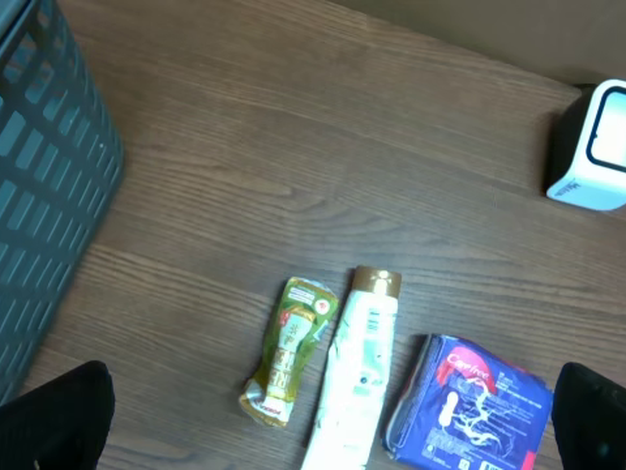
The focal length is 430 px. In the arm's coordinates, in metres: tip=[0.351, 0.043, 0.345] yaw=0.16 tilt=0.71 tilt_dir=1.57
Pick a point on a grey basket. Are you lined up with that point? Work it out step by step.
Grey basket: pixel (16, 150)
Going straight down, the gripper lands at: (278, 351)
Error right in the picture ≈ -0.167 m
Error up in the picture ≈ 0.120 m
Picture right, in the arm's axes = (cos(yaw), sin(yaw)) = (cos(0.16), sin(0.16)) = (0.987, 0.159)
Picture up, in the arm's axes = (-sin(yaw), cos(yaw)) = (-0.159, 0.987)
Move = error right × picture right + error up × picture up = -0.167 × (0.987, 0.159) + 0.120 × (-0.159, 0.987) = (-0.184, 0.092) m
New position = tip + move = (0.351, 0.043) + (-0.184, 0.092) = (0.167, 0.135) m
Length of the move = √((-0.184)² + 0.092²) = 0.206 m
Lined up (within 0.02 m)? 0.206 ≥ 0.02, so no
